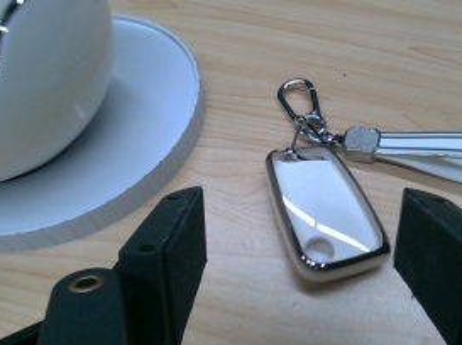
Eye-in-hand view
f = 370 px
Query: Estimate the glossy white key fob's real width, not how big it looks in the image.
Result: Something like 4.0 centimeters.
Query: Depth reading at the glossy white key fob?
Result: Around 15.4 centimeters.
